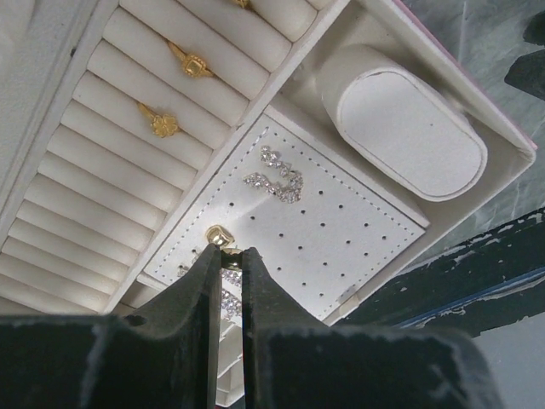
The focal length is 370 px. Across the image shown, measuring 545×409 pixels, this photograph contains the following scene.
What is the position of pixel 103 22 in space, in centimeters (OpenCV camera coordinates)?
(-6.0, -6.4, 12.5)

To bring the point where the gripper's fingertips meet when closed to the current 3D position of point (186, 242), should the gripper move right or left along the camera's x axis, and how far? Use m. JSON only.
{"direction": "left", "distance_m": 0.026}

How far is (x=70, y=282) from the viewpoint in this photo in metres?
0.190

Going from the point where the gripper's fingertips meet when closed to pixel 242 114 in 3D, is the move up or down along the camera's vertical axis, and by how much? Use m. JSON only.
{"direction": "up", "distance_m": 0.055}

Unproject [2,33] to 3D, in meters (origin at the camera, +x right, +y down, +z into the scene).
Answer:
(-0.071, -0.045, 0.092)

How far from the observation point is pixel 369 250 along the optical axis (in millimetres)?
181

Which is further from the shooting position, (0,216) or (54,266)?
(54,266)

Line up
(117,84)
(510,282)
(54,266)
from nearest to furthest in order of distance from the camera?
1. (117,84)
2. (54,266)
3. (510,282)

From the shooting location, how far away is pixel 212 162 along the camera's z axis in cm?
15.1

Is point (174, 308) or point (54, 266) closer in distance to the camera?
point (174, 308)

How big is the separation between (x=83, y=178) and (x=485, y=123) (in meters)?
0.175

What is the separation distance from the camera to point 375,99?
134 millimetres

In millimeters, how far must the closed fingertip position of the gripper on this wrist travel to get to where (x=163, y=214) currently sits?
46

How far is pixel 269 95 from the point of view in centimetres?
13.8

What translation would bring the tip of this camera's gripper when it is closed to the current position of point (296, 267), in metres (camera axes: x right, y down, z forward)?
(0.027, 0.013, 0.037)

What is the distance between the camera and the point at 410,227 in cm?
17.6

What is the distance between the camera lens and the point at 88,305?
0.650ft

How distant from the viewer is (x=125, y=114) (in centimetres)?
14.6

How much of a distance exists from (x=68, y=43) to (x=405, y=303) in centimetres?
30.7

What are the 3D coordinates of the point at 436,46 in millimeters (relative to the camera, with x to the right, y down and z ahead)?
(54, -52, 125)

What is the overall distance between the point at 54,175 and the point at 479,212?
27.5 cm

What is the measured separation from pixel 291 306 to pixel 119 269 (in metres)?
0.135

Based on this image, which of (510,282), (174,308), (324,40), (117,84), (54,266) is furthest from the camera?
(510,282)

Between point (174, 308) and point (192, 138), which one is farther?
point (192, 138)

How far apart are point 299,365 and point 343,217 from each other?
0.143 meters

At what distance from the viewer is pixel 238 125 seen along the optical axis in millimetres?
145

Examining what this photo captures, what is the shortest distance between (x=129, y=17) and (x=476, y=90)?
0.413 ft
